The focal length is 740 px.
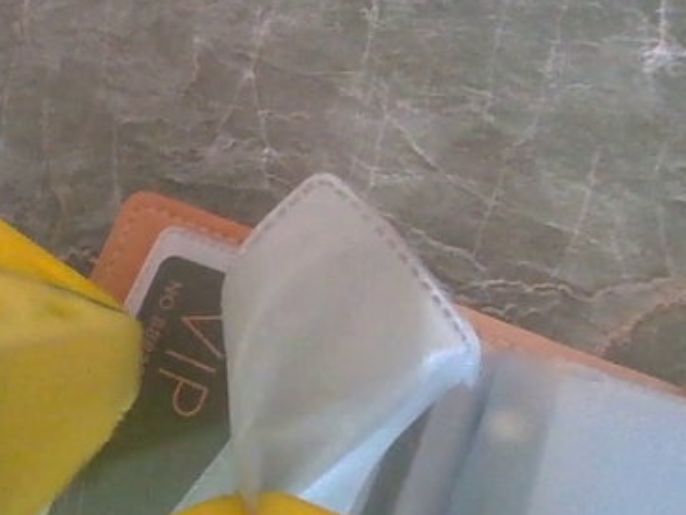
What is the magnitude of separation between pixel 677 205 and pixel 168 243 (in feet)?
0.29

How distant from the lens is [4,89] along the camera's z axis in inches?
6.12

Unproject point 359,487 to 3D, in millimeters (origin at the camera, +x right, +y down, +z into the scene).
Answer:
(2, 35, 114)

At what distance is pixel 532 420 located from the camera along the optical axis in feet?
0.39

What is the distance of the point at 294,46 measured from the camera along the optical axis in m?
0.14

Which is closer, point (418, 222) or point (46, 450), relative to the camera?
point (46, 450)

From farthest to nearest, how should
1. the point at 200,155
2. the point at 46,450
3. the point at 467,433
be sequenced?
the point at 200,155 → the point at 467,433 → the point at 46,450

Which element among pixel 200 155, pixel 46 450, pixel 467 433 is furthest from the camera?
pixel 200 155

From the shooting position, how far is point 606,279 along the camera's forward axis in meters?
0.13

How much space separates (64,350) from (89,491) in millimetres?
61

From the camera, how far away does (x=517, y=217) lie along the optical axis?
13.1 cm

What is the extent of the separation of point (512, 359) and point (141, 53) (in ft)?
0.31

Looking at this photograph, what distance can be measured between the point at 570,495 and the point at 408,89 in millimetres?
75

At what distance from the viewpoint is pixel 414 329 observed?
105 millimetres

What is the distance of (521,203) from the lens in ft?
0.43

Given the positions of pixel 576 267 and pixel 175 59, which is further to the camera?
pixel 175 59

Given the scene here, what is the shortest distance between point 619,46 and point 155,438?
10.8 centimetres

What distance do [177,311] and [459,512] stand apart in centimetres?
6.0

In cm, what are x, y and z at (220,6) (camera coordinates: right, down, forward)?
(-2.5, -5.2, 15.0)

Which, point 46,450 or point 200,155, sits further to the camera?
point 200,155

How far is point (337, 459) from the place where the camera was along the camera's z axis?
0.10m

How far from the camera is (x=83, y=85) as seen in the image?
15.2 cm

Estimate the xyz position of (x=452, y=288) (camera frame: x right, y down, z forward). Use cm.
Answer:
(1.9, 0.5, 13.0)
